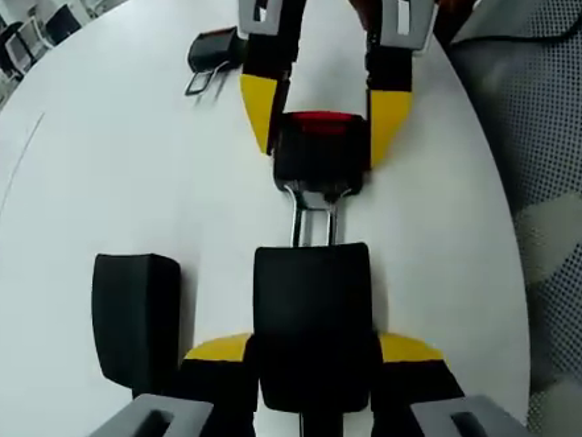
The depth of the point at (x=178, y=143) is 191 mm.
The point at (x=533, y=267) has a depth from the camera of 120 mm.
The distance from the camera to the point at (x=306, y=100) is 185 mm.
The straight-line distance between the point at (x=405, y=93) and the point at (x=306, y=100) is 82 mm.
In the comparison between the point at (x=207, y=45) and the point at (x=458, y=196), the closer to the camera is the point at (x=458, y=196).
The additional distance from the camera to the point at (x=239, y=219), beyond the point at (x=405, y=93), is 37 mm.
